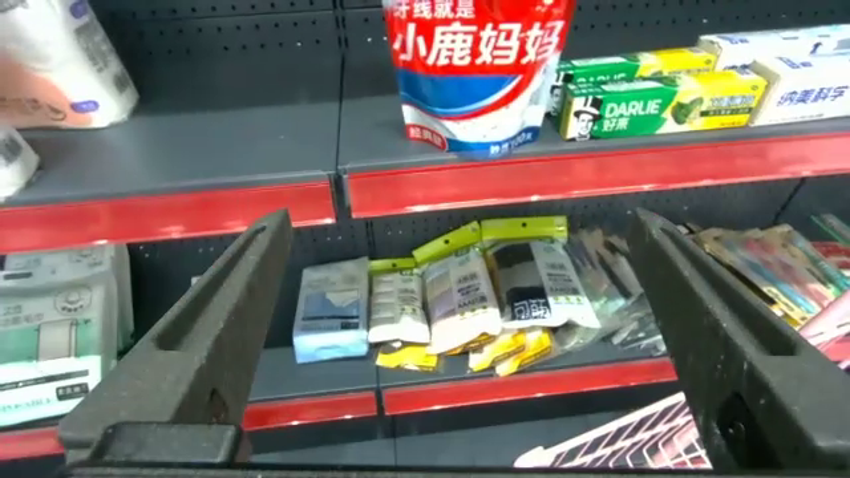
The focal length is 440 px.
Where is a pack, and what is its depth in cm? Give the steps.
Location: (476, 47)
Edge pixels: (397, 79), (553, 79)
Size in the image = 553 - 397 = 156 px
Real size ≈ 12.4 cm
Distance = focal length × real size / size in the image = 440 × 12.4 / 156 = 35.0 cm
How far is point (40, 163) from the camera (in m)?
0.41
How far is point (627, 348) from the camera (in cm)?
73.9
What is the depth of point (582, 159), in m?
0.39
